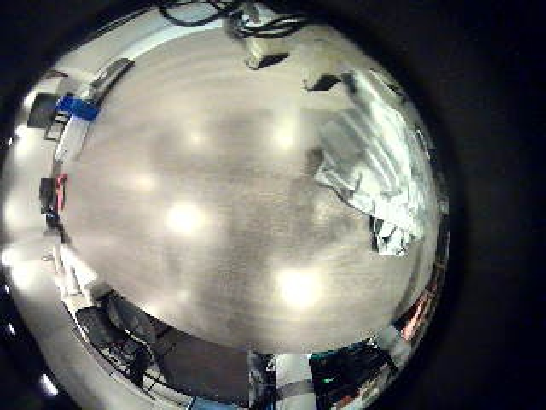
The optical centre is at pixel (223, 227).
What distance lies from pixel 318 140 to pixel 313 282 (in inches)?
8.08

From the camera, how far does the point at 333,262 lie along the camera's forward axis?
14.2 cm

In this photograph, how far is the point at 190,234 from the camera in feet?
0.615

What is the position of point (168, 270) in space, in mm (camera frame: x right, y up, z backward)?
(-93, -75, -204)

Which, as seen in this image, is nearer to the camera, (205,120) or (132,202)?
(205,120)

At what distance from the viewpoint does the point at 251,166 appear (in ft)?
0.521

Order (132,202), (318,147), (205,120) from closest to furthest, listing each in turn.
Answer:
(318,147)
(205,120)
(132,202)

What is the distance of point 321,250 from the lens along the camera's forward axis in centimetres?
14.5

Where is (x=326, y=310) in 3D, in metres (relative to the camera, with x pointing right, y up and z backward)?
(0.171, -0.136, -0.146)

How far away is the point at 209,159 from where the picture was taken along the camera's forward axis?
17.1cm

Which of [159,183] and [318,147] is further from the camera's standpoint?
[159,183]

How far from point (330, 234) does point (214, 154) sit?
19.8cm

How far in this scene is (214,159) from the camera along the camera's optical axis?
169 millimetres

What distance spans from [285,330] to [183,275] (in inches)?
7.85

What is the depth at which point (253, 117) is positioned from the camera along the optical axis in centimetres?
15.0

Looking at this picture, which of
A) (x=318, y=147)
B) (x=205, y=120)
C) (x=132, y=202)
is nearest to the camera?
(x=318, y=147)

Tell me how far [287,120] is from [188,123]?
0.516 feet

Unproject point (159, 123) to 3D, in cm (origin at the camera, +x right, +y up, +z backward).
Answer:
(-12.1, 20.0, -18.6)

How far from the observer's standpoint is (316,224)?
145 mm

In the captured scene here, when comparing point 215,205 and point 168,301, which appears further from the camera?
point 168,301

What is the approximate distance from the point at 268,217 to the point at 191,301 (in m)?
0.184

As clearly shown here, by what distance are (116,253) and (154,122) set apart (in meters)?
0.296

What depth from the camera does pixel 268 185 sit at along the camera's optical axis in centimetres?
15.6
